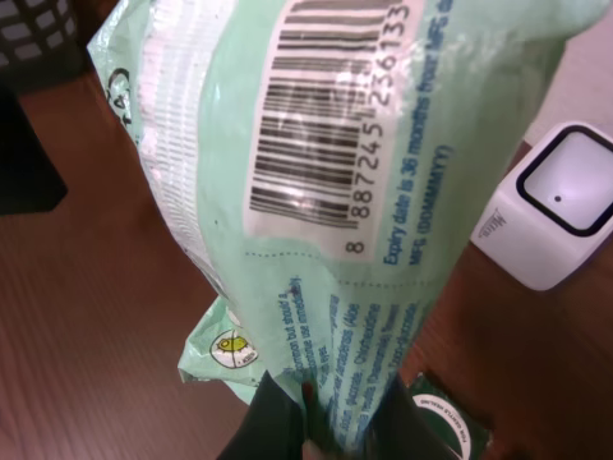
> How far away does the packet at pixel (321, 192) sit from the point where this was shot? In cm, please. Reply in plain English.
From the lens, the packet at pixel (321, 192) is about 5.5 cm away.
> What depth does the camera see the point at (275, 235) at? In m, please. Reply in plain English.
From the viewpoint of this photo, the point at (275, 235) is 0.061 m away.
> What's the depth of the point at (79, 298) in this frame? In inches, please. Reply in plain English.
The point at (79, 298) is at a depth of 13.6 in.
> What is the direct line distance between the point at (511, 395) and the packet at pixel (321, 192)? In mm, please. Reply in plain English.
The packet at pixel (321, 192) lies at a distance from the point at (511, 395) of about 338 mm.
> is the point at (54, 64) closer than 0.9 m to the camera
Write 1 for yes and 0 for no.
1
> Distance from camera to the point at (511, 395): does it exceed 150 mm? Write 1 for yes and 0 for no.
1
